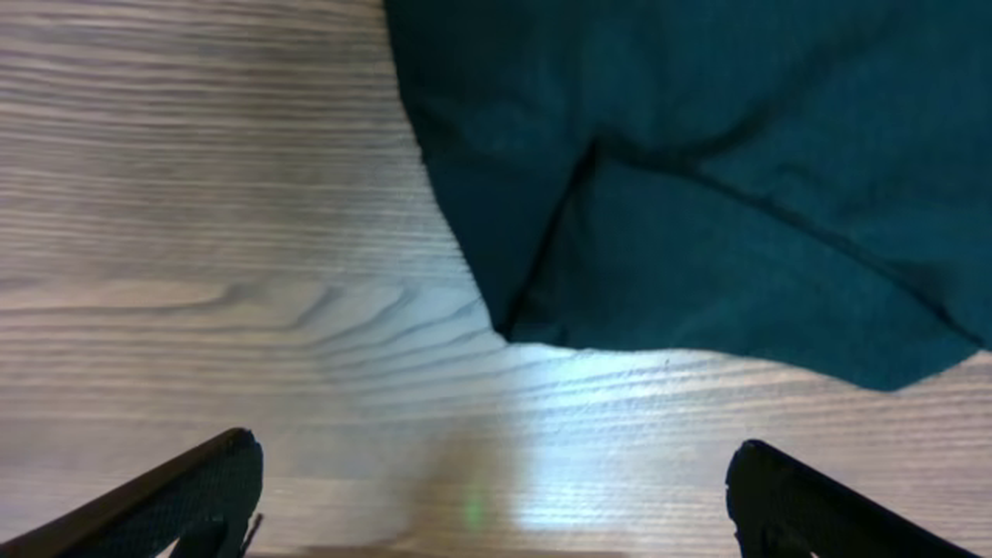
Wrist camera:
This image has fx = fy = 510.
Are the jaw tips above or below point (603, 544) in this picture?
Above.
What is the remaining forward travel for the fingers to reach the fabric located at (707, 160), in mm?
96 mm.
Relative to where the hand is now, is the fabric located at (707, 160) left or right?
Right.
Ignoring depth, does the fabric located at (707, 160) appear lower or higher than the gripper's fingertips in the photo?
Higher.
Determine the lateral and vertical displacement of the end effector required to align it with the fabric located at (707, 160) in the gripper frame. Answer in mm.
Right: 70 mm, up: 35 mm.
